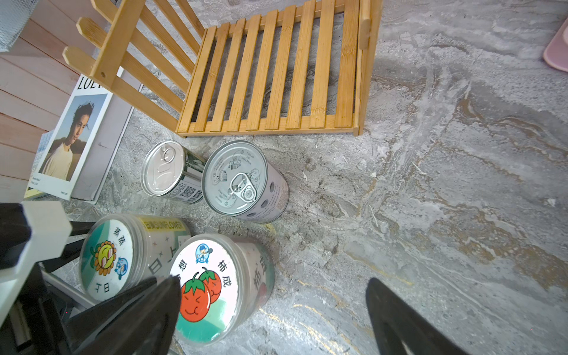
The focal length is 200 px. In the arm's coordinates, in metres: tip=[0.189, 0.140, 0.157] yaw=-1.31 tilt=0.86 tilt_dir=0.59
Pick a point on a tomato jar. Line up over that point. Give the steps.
Tomato jar: pixel (223, 268)
Spot straight below the gripper: (319, 265)
Offset right in the picture ~ -0.068 m
Offset up in the picture ~ 0.002 m
Picture right, in the arm's axes = (cos(yaw), sin(yaw)) = (cos(-1.31), sin(-1.31)) = (0.258, -0.966)
Picture up, in the arm's axes = (-sin(yaw), cos(yaw)) = (0.966, 0.258)
Move = offset right * picture right + offset up * picture up = -0.068 * (0.258, -0.966) + 0.002 * (0.966, 0.258) = (-0.016, 0.066) m
Target = tip + move = (0.189, 0.140) + (-0.016, 0.066) = (0.173, 0.206) m
Distance to move = sqrt((-0.016)**2 + 0.066**2) = 0.068 m
Lined up to begin with (within 0.02 m)? 0.068 >= 0.02, so no
